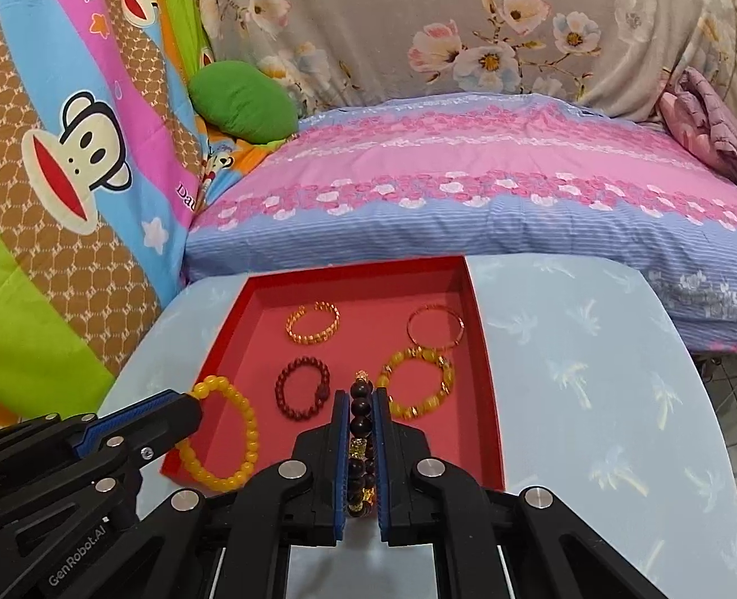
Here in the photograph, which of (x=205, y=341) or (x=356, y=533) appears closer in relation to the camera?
(x=356, y=533)

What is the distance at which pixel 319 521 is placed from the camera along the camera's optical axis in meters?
0.064

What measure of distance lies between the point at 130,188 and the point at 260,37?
0.795 meters

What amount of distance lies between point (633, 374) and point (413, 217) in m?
0.328

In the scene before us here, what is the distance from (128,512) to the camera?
0.067 m

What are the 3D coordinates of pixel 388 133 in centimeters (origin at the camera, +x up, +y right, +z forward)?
(41.8, 5.3, 80.3)

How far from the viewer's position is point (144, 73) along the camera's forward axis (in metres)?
0.478

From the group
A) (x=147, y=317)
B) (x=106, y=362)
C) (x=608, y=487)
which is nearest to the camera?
(x=608, y=487)

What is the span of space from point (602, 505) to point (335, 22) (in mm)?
1249

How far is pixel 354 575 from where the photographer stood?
0.177 m

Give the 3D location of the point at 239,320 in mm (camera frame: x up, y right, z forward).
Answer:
(-22, -137, 354)

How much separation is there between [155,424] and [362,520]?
16.3cm

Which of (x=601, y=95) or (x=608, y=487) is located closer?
(x=608, y=487)

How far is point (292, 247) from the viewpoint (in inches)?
19.81

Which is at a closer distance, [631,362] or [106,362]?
[631,362]

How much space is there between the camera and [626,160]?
0.553m

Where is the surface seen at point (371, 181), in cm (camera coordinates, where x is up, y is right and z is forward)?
(20.2, 0.5, 57.2)

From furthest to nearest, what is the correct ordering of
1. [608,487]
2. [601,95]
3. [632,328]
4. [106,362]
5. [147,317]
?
[601,95], [147,317], [106,362], [632,328], [608,487]

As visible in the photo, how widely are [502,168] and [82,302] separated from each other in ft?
2.207

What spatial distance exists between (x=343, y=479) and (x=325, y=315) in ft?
1.014

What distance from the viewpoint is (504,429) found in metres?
0.242

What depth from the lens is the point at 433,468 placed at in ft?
0.250

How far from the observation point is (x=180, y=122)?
0.612 meters
